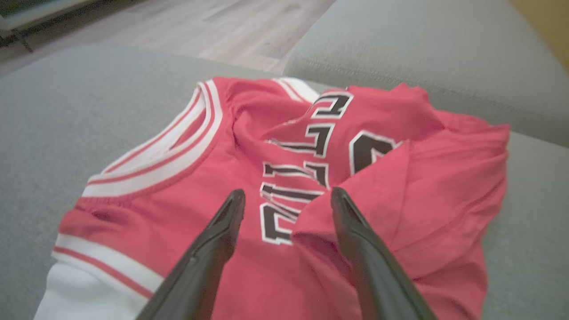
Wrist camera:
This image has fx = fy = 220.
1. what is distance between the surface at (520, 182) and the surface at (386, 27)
393 mm
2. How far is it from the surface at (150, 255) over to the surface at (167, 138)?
114 mm
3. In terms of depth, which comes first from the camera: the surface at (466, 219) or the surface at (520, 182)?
the surface at (466, 219)
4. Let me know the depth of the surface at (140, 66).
311 mm
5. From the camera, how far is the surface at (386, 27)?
430 mm
